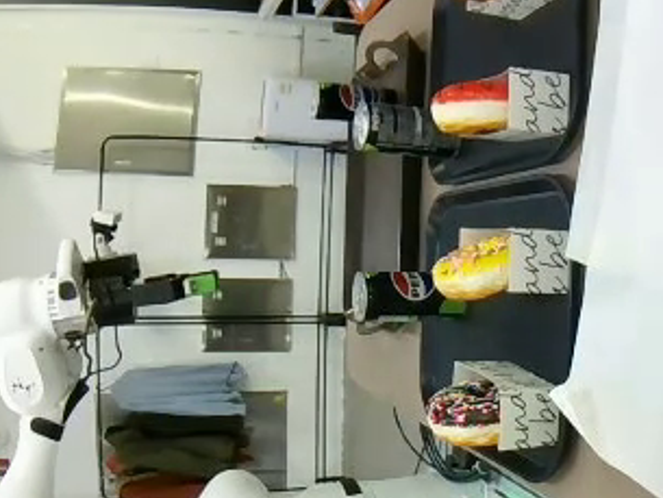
<question>Find the real distance, not the image one, between point column 148, row 436 and point column 5, row 9. (in metres)</question>
<answer>2.7 m.</answer>
<question>For the log: distance between point column 248, row 185 and point column 611, row 246? (in metres)</question>
<answer>4.2 m.</answer>
<question>Along the viewing direction, how far away is point column 272, row 381? (in metres)</question>
<answer>4.7 m.</answer>
<question>How distant is point column 272, row 381 from point column 166, row 444? (in metres)</question>
<answer>0.7 m.</answer>
<question>Tell me the distance from the viewpoint to point column 148, row 436. (in metres)</question>
<answer>4.5 m.</answer>
<question>Note to self: check how much farther point column 248, row 185 is from the camera than point column 542, row 246. (in metres)</question>
<answer>4.1 m.</answer>
